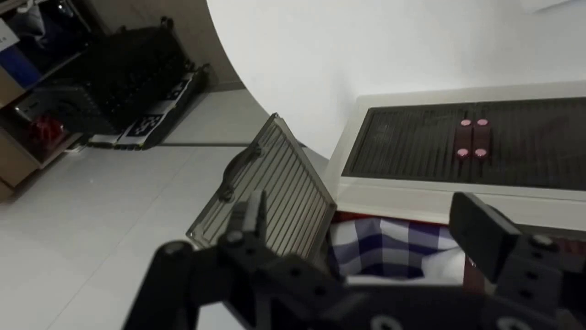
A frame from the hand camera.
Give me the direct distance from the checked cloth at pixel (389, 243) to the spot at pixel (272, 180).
9.7 in
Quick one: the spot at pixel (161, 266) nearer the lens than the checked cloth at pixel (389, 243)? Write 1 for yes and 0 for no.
1
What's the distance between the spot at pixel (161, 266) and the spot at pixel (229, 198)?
11.3 in
